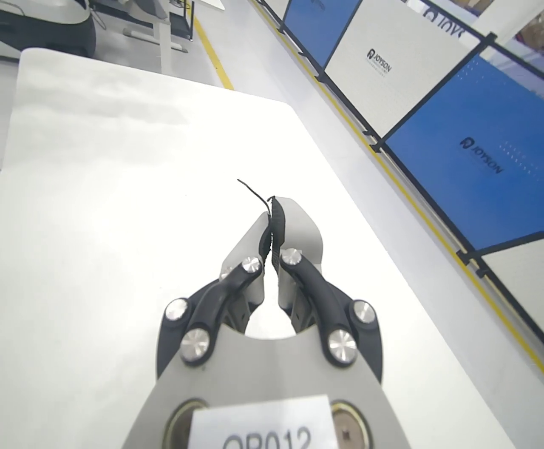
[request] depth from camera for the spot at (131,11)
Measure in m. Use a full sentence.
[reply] The camera sees the spot at (131,11) at a depth of 0.242 metres.
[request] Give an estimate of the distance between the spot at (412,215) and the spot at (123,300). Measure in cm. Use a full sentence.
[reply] A string stretched from the spot at (412,215) to the spot at (123,300) would measure 215.4 centimetres.
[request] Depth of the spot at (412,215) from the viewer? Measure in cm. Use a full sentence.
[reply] Seen from the camera, the spot at (412,215) lies at a depth of 179.4 centimetres.
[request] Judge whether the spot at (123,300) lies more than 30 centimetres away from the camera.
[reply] no
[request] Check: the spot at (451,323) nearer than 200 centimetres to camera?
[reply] yes
